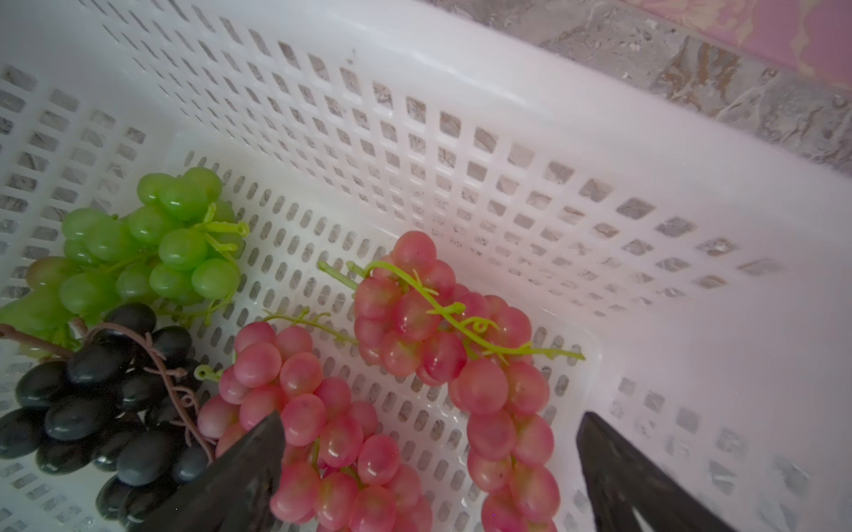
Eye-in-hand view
| the white basket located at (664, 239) offset from the fingertips along pointing direction | 0.5 in. |
| the white basket left or right of hand | Right. |
| EE vertical move in image to aim at the white basket | Up. |
